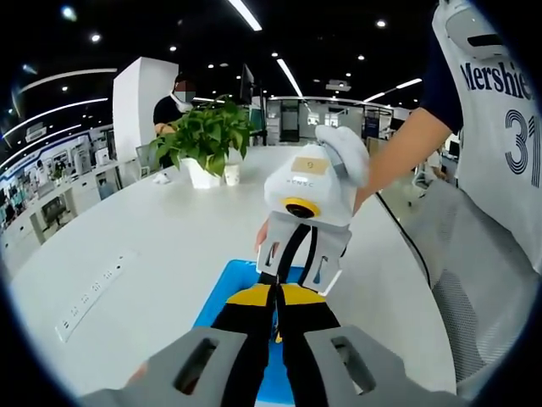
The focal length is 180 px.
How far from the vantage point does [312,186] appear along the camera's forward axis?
0.119m

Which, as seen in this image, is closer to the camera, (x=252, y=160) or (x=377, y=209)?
(x=377, y=209)

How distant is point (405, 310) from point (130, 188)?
3.647ft

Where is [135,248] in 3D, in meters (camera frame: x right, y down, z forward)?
(-0.318, 0.100, 0.311)

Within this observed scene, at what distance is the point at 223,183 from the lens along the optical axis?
2.214 feet

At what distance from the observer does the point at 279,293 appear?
11.0 centimetres

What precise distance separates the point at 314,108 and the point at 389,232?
226.62 inches

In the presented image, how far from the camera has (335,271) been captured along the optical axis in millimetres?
149

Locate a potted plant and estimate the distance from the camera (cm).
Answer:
(204, 140), 50.9 cm

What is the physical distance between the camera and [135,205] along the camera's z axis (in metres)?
0.522

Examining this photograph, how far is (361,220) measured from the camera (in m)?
0.415

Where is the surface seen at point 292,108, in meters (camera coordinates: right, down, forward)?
(0.624, -3.131, 5.178)

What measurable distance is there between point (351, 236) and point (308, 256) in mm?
45

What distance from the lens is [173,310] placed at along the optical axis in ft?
0.639

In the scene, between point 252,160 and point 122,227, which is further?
point 252,160

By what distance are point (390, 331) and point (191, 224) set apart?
46.2cm

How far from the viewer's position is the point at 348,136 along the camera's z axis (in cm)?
12.5

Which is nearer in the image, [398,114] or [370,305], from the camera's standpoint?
[370,305]
